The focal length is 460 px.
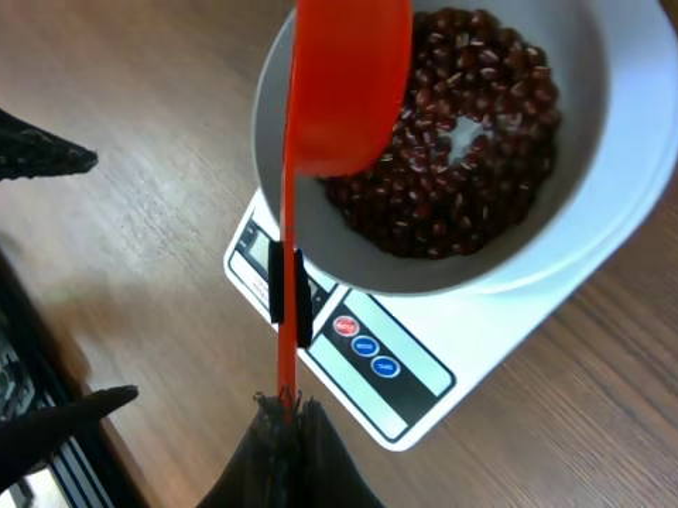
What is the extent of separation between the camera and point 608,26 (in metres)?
0.166

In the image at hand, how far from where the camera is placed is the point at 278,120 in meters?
0.192

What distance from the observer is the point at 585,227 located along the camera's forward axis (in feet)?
0.571

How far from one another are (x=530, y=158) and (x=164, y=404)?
0.303 metres

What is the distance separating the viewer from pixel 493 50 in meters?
0.175

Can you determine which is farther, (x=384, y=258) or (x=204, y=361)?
(x=204, y=361)

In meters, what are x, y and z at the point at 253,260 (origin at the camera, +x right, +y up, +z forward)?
(-0.052, -0.004, 0.272)

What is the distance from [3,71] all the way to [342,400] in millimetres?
468

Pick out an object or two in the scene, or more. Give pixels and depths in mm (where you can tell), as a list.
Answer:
- white scale (415, 388): 226 mm
- orange-red scoop (342, 85)
- white bowl (620, 127): 166 mm

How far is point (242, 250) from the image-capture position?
275mm

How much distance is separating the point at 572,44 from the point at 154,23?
293 millimetres

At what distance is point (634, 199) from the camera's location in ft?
0.557

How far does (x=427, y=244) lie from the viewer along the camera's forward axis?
19.2cm

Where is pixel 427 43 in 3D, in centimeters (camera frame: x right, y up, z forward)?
(3.5, 8.4, 18.5)

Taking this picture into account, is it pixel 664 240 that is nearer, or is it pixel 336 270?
pixel 336 270

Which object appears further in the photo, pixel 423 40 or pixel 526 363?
pixel 526 363

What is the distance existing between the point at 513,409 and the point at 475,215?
0.104 m

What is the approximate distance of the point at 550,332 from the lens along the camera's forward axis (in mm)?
216
